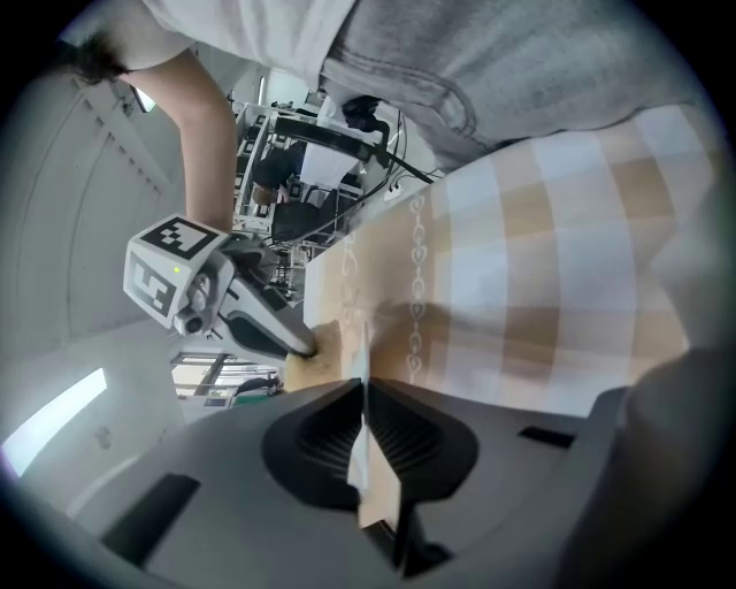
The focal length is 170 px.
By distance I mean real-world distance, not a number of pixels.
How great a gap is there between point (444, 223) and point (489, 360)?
0.358 feet

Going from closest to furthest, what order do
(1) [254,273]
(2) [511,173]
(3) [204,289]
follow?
1. (2) [511,173]
2. (3) [204,289]
3. (1) [254,273]

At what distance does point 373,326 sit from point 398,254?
0.094 m

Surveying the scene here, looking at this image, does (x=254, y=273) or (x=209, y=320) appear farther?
(x=254, y=273)

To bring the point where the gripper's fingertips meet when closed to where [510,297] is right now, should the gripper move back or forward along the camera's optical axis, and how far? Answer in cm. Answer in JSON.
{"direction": "back", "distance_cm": 2.1}

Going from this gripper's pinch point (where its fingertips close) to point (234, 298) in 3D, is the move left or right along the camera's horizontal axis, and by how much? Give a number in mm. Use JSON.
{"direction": "left", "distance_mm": 126}

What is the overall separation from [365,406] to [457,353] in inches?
3.05

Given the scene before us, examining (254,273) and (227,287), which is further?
(254,273)

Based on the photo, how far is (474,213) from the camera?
107mm

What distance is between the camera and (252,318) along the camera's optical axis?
141 millimetres

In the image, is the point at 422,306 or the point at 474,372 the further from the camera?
the point at 422,306

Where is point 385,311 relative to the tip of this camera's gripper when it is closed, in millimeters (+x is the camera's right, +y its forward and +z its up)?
(14, 86, 32)

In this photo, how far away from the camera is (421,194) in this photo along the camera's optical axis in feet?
0.489

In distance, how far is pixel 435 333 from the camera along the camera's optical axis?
138mm

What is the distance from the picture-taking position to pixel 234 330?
0.148 meters

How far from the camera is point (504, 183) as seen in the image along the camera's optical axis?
0.085 m

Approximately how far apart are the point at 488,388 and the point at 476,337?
0.120 ft

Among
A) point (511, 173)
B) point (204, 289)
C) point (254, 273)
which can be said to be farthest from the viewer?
point (254, 273)

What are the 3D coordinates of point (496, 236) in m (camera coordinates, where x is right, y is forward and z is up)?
(0.085, 0.095, 0.037)

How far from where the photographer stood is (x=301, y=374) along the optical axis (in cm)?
14.7

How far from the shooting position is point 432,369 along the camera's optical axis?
137 mm

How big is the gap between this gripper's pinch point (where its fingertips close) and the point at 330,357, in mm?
69

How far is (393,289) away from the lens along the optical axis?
0.185 m

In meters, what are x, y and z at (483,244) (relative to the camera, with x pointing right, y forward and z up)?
(0.080, 0.103, 0.033)

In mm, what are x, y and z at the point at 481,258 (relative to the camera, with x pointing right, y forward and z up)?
(79, 105, 24)

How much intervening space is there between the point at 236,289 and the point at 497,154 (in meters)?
0.230

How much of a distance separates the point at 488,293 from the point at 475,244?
3.6 centimetres
